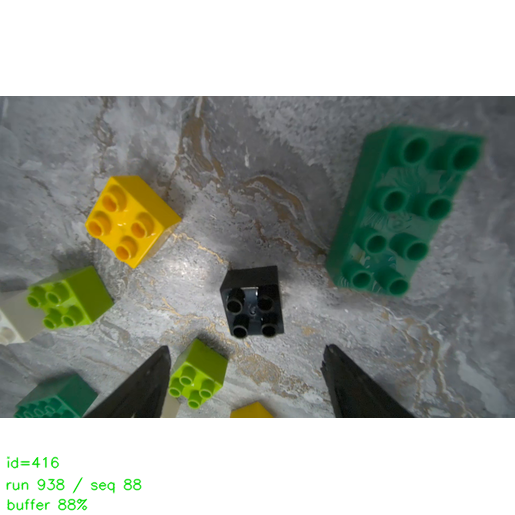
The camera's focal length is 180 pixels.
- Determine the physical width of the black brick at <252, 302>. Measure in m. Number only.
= 0.030
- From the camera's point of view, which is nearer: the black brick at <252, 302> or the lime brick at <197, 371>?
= black brick
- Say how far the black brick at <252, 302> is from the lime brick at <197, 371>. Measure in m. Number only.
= 0.068
